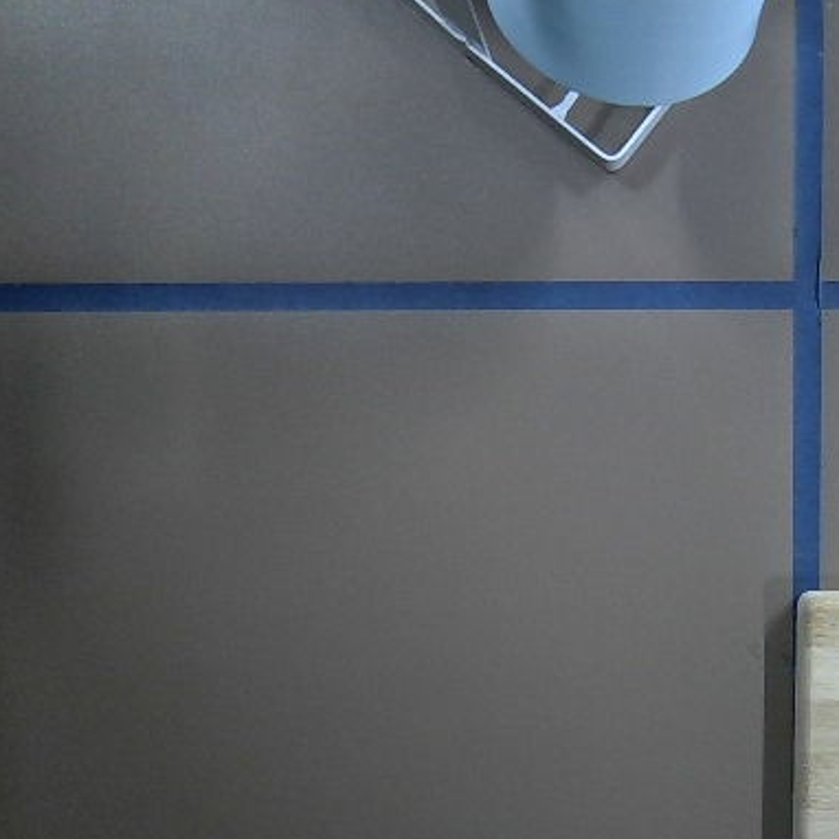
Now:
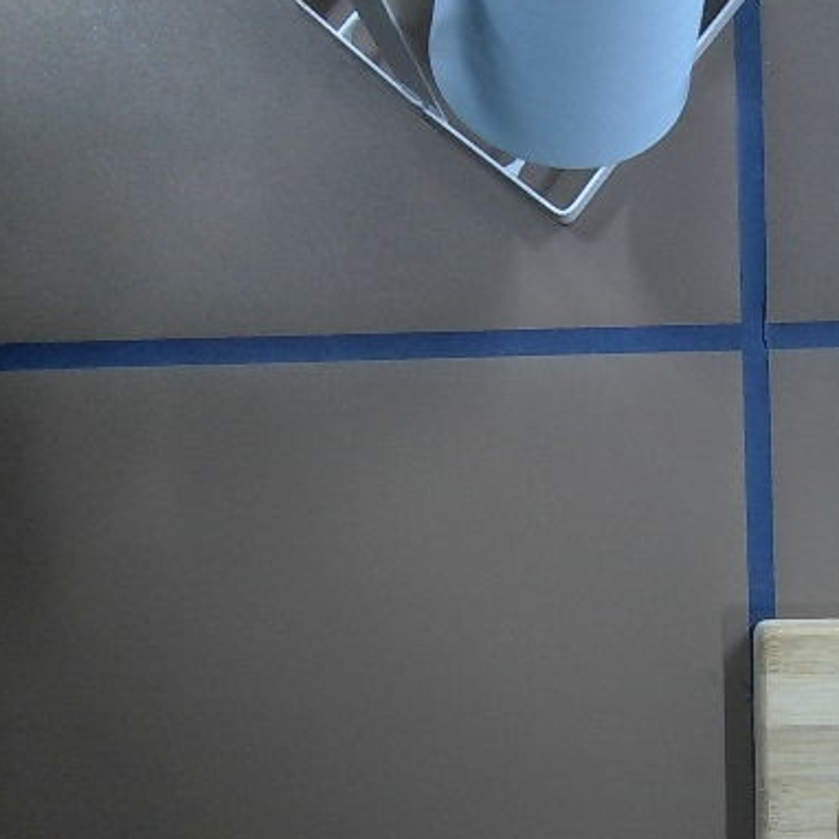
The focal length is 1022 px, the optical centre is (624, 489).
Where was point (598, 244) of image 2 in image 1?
[646, 194]
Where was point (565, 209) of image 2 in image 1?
[613, 155]
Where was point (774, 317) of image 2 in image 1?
[828, 275]
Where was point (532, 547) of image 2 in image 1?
[569, 510]
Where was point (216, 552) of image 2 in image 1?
[240, 507]
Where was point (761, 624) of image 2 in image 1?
[806, 595]
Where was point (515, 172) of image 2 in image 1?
[562, 112]
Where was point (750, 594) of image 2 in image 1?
[793, 563]
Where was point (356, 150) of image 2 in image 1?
[394, 87]
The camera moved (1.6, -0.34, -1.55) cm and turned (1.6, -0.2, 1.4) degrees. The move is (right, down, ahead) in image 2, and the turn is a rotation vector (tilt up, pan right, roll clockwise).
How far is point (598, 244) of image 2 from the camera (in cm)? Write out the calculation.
Match in image 1: (646, 194)
Lens distortion: small
With the camera's turn undone = (646, 194) rotated by (-1.6, 0.2, -1.4) degrees = (643, 224)
Parallax in x = 643 - 598 = 45 px
Pixels from centre = 643 - 624 = 19 px
Depth = (focal length * move right - pixels from centre * move ahead) / parallax = (1022 * 1.6 - 19 * (-1.55)) / 45 = (1635.2 - (-29.45)) / 45 = 1664.65 / 45 = 37.0 cm
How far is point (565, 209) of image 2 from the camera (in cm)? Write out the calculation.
Match in image 1: (613, 155)
Lens distortion: small
With the camera's turn undone = (613, 155) rotated by (-1.6, 0.2, -1.4) degrees = (609, 187)
Parallax in x = 609 - 565 = 44 px
Pixels from centre = 609 - 624 = -15 px
Depth = (focal length * move right - pixels from centre * move ahead) / parallax = (1022 * 1.6 - (-15) * (-1.55)) / 44 = (1635.2 - 23.25) / 44 = 1611.95 / 44 = 36.6 cm
